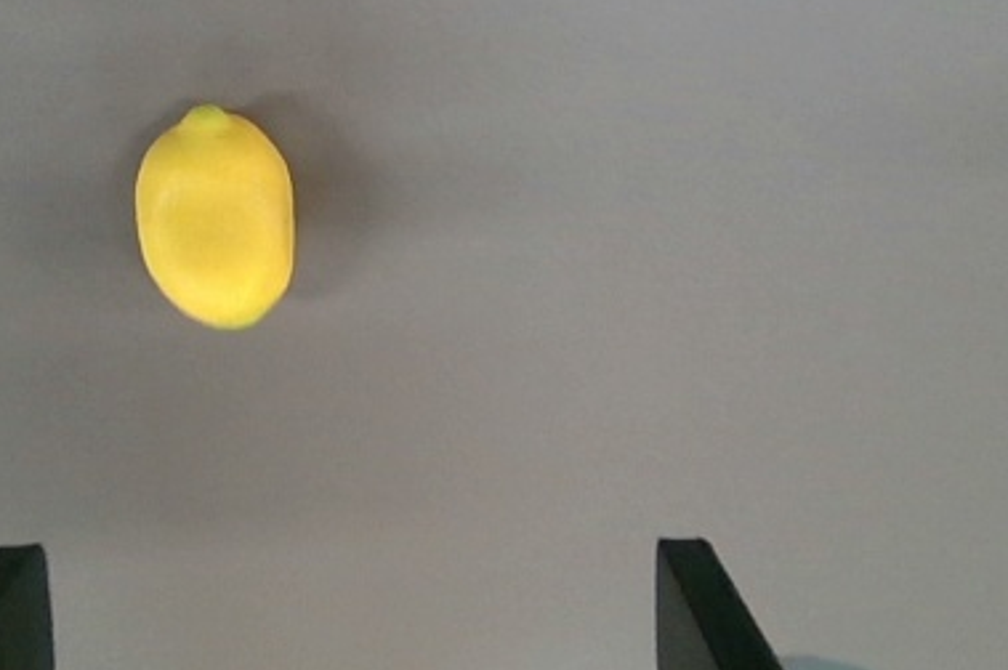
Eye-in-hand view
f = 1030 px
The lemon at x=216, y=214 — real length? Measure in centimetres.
From one end to the other, the lemon at x=216, y=214 is roughly 9 centimetres.

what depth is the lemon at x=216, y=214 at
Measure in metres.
In camera coordinates, the lemon at x=216, y=214 has a depth of 0.39 metres.

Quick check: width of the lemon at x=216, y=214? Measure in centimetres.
From the image, the width of the lemon at x=216, y=214 is estimated at 6 centimetres.

